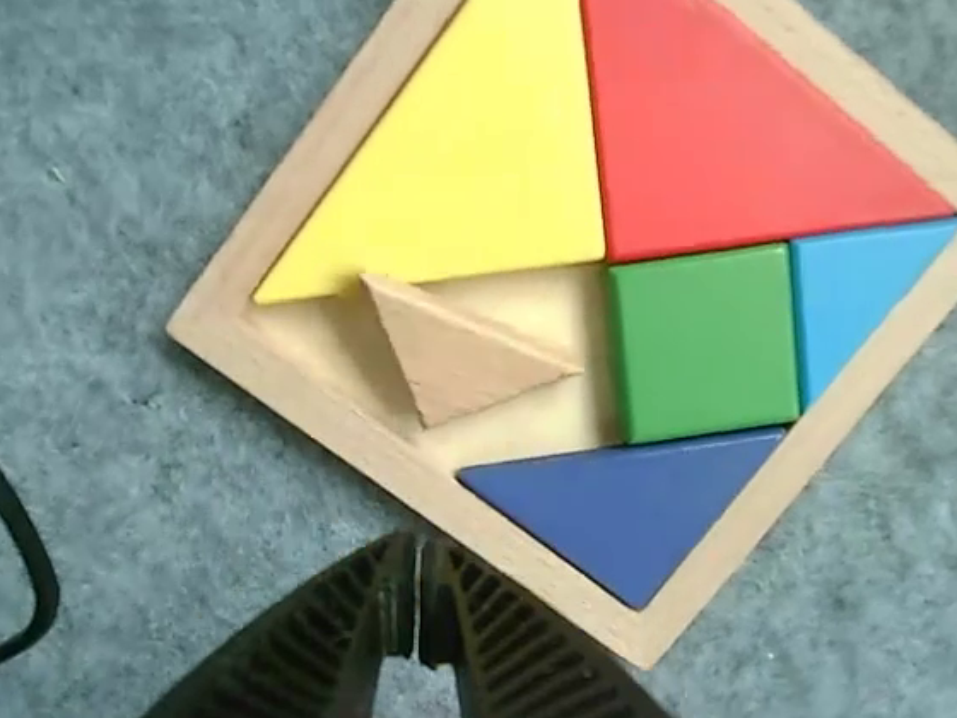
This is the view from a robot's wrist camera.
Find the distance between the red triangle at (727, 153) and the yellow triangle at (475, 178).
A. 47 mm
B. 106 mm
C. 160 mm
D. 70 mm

A

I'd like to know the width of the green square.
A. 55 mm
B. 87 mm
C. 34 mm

C

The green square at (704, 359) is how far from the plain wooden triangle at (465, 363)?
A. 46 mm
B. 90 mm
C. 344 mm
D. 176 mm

A

